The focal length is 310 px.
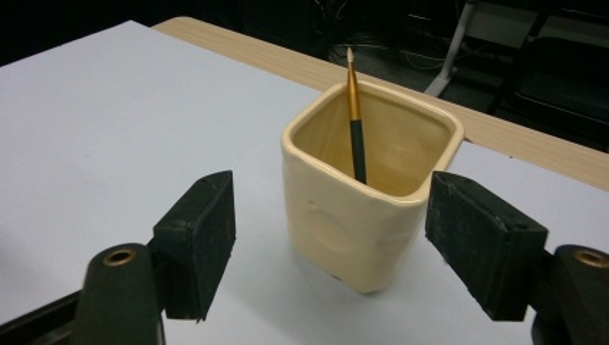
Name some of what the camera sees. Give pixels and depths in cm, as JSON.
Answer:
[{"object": "cup", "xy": [369, 194], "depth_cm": 13.8}, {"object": "thin brush", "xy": [354, 120], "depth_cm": 19.4}]

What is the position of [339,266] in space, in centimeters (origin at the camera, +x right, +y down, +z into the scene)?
(2.3, 6.0, 20.0)

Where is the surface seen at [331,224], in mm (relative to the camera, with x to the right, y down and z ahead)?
(15, 29, 173)

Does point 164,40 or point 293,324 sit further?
point 164,40

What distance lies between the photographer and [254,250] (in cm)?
24.2

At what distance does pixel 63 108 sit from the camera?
36.4 centimetres

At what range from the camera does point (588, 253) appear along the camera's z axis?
2.51 inches

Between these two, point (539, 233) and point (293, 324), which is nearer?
point (539, 233)

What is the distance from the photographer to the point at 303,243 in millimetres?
214

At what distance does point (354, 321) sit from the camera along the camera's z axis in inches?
8.12

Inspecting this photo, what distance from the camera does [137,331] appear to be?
0.155 ft

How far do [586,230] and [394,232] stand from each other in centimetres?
21.2

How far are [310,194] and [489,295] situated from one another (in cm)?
10.4

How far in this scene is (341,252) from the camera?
0.185m

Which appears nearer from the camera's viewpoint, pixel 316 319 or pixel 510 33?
pixel 316 319

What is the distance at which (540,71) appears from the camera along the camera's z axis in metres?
0.860

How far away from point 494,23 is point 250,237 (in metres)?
1.554

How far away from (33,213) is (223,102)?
210 millimetres
